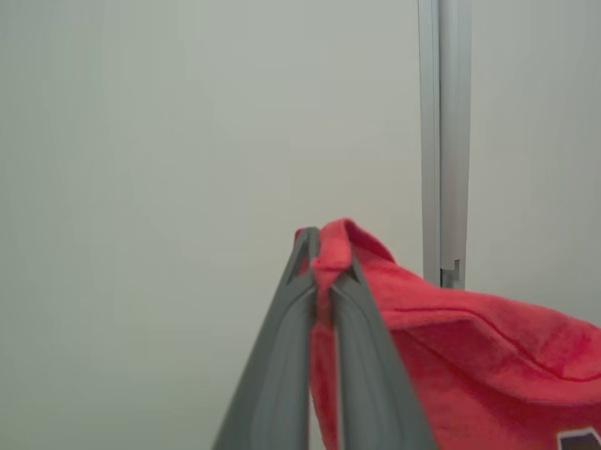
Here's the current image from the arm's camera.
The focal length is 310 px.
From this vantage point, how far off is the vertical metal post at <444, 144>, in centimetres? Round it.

38 cm.

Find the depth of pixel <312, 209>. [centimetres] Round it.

Somewhere near 38 cm.

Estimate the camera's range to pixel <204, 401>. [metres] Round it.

Close to 0.43 m.

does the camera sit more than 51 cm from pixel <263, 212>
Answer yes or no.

No

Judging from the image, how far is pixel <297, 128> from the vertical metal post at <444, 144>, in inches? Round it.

I get 8 in.

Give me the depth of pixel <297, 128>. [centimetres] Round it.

That's 35 cm.

